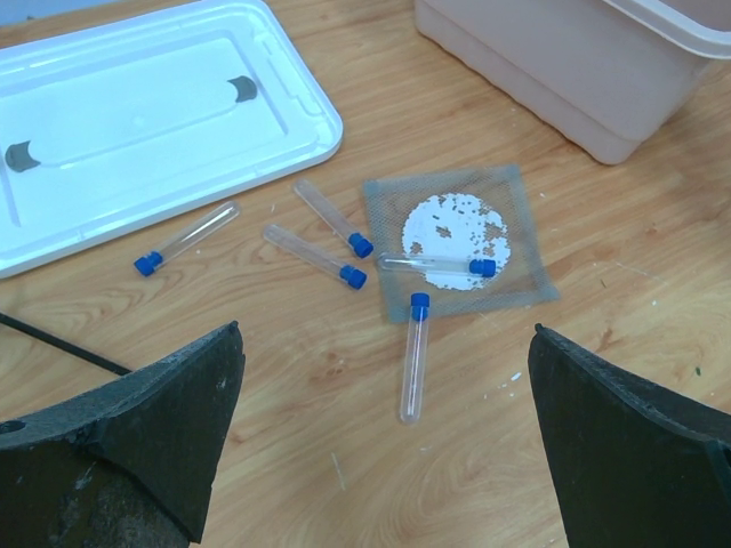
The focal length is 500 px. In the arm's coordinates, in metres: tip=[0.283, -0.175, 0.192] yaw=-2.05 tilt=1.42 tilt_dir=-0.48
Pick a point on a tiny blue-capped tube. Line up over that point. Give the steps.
Tiny blue-capped tube: pixel (306, 191)
Going straight down, the gripper lands at: (370, 452)
Gap right in the picture ≈ -0.056 m
Gap up in the picture ≈ 0.192 m
Picture right, in the arm's axes = (cos(yaw), sin(yaw)) = (cos(-2.05), sin(-2.05)) = (-0.461, -0.887)
Picture up, in the arm's axes = (-sin(yaw), cos(yaw)) = (0.887, -0.461)
Move = gap right × picture right + gap up × picture up = -0.056 × (-0.461, -0.887) + 0.192 × (0.887, -0.461) = (0.196, -0.039) m
Target = tip + move = (0.283, -0.175) + (0.196, -0.039) = (0.479, -0.214) m
Distance to move = √(0.196² + (-0.039)²) = 0.200 m
Already lined up (within 0.02 m)? 0.200 ≥ 0.02, so no
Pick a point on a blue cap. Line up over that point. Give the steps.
Blue cap: pixel (360, 244)
Going straight down, the gripper lands at: (370, 452)
Gap right in the picture ≈ -0.012 m
Gap up in the picture ≈ 0.142 m
Picture right, in the arm's axes = (cos(yaw), sin(yaw)) = (cos(-2.05), sin(-2.05)) = (-0.461, -0.887)
Picture up, in the arm's axes = (-sin(yaw), cos(yaw)) = (0.887, -0.461)
Move = gap right × picture right + gap up × picture up = -0.012 × (-0.461, -0.887) + 0.142 × (0.887, -0.461) = (0.131, -0.055) m
Target = tip + move = (0.283, -0.175) + (0.131, -0.055) = (0.414, -0.230) m
Distance to move = √(0.131² + (-0.055)²) = 0.142 m
Already lined up (within 0.02 m)? 0.142 ≥ 0.02, so no
